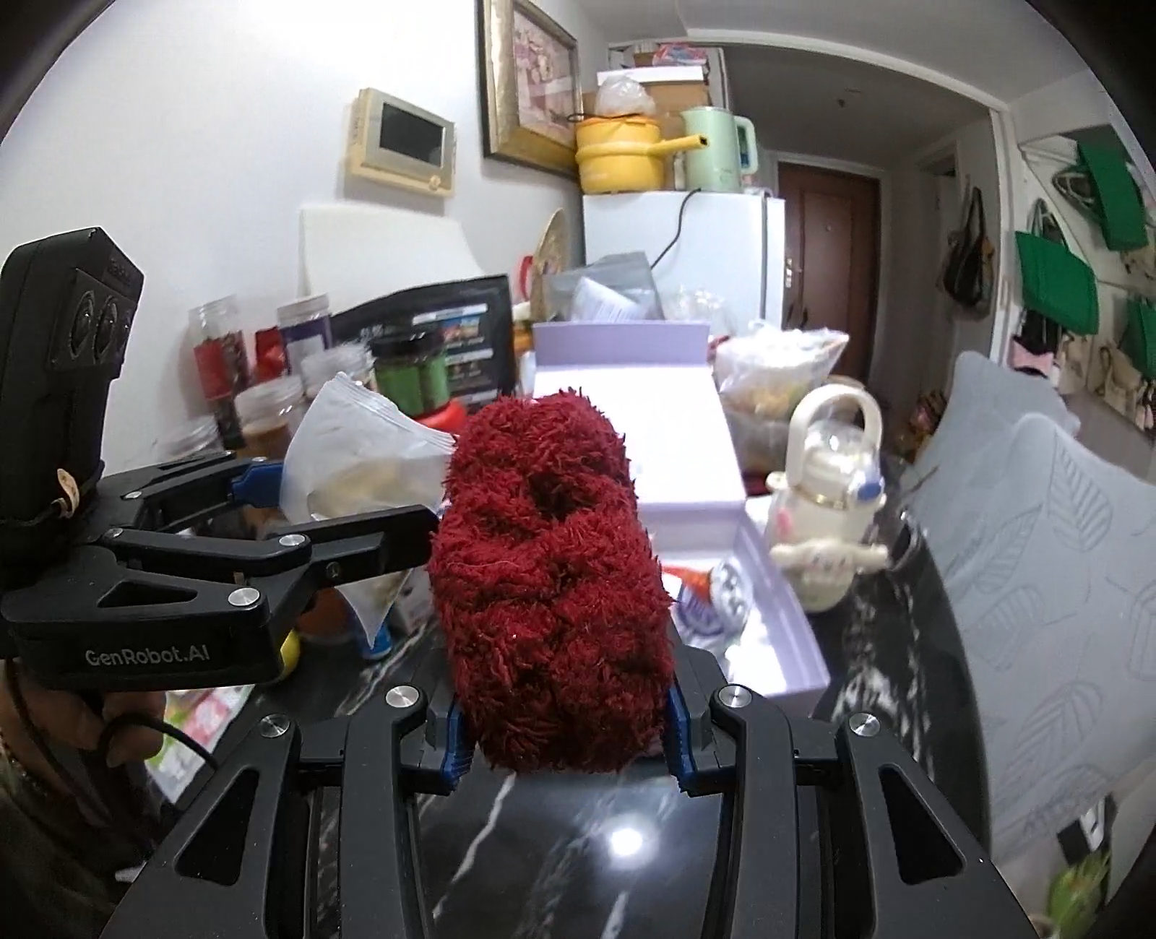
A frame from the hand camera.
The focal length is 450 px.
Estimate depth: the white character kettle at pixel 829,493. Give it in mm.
300
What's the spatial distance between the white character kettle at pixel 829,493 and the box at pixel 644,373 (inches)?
11.8
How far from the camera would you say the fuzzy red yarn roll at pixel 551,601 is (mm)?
77
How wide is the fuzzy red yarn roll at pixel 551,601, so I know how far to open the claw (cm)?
4.2
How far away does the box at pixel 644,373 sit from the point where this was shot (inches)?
21.1
